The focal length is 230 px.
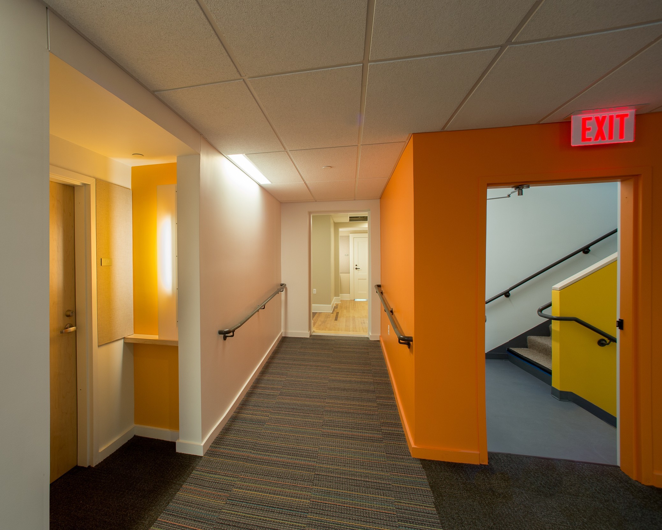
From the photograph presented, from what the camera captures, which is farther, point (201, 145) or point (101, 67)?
point (201, 145)

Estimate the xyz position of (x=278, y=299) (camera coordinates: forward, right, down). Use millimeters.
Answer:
(4309, -973, 627)

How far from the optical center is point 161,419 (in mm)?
2219

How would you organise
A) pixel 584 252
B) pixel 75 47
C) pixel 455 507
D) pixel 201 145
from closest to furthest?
pixel 75 47 → pixel 455 507 → pixel 201 145 → pixel 584 252

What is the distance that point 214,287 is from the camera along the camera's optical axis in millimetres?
2123

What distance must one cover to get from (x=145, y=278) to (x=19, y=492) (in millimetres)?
1731

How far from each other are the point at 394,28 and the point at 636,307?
2431 millimetres

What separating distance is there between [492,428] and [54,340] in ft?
12.4

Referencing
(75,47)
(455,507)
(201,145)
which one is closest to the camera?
(75,47)

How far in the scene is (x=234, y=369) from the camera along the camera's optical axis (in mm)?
2482

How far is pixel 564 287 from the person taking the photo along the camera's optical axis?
2.69 m

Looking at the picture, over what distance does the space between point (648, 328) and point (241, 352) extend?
345 centimetres

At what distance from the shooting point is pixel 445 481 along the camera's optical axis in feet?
5.49

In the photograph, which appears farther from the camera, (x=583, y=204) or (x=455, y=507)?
(x=583, y=204)

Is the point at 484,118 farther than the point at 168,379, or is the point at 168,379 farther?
the point at 168,379

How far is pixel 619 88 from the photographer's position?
4.47 ft

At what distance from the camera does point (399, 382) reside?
8.29 ft

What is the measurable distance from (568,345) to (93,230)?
4.78 m

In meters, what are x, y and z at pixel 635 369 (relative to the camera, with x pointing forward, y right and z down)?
(1.68, 2.18, 0.75)

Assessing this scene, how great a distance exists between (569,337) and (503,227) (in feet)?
5.91

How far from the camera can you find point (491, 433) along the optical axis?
7.06ft

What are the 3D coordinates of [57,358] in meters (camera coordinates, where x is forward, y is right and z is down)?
(1.81, -2.11, 0.72)

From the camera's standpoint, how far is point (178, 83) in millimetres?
1294
